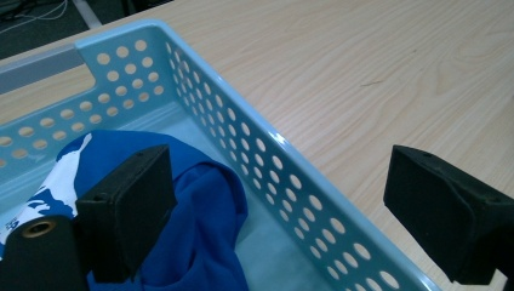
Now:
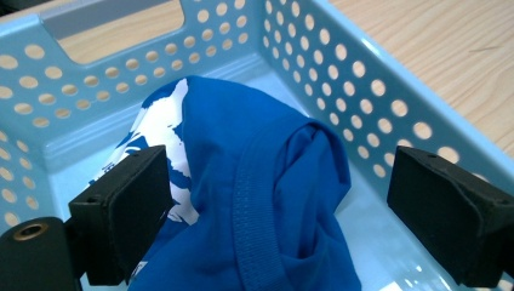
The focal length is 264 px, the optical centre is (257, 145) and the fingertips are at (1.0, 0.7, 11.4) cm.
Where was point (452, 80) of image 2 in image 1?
[346, 111]
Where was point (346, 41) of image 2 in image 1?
[218, 93]
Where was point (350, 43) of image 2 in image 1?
[221, 93]
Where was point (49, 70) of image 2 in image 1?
out of view
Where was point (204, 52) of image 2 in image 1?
[121, 106]
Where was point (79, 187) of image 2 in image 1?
out of view
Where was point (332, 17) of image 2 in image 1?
[206, 73]
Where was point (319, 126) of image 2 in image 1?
[213, 164]
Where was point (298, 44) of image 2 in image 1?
[196, 94]
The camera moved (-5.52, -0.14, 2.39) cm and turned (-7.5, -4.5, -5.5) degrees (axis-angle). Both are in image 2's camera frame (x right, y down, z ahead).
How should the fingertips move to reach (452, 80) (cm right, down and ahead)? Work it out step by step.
Same point in image 1: (346, 111)
Lens distortion: small
With the camera's turn undone = (346, 111) rotated by (7.5, 4.5, 5.5) degrees = (377, 84)
Shift in x = 377 - 452 = -75 px
Pixels from centre = 377 - 257 = 120 px
Depth = (focal length * move right - pixels from centre * move ahead) / shift = (264 * (-5.52) - 120 * 2.39) / (-75) = (-1457.28 - 286.8) / (-75) = -1744.08 / (-75) = 23.3 cm
Right of the camera ≈ 17.5 cm
Down from the camera ≈ -5.8 cm
Offset = (right, down, depth) - fingertips = (17.5, -5.8, 23.3) - (1.0, 0.7, 11.4) = (16.5, -6.5, 11.9) cm
Between the fingers? no
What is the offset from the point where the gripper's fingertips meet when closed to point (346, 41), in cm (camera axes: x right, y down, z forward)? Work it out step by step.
Same point in image 1: (218, 93)
Lens distortion: small
With the camera's turn undone = (218, 93) rotated by (7.5, 4.5, 5.5) degrees = (245, 54)
Shift in x = 245 - 346 = -101 px
Pixels from centre = 245 - 257 = -12 px
Depth = (focal length * move right - pixels from centre * move ahead) / shift = (264 * (-5.52) - (-12) * 2.39) / (-101) = (-1457.28 - (-28.68)) / (-101) = -1428.6 / (-101) = 14.1 cm
Right of the camera = (x - centre x) * depth / focal length = (346 - 257) * 14.1 / 264 = 4.8 cm
Down from the camera = (y - centre y) * depth / focal length = (41 - 145) * 14.1 / 264 = -5.6 cm
Offset = (right, down, depth) - fingertips = (4.8, -5.6, 14.1) - (1.0, 0.7, 11.4) = (3.8, -6.3, 2.7) cm
Between the fingers? no
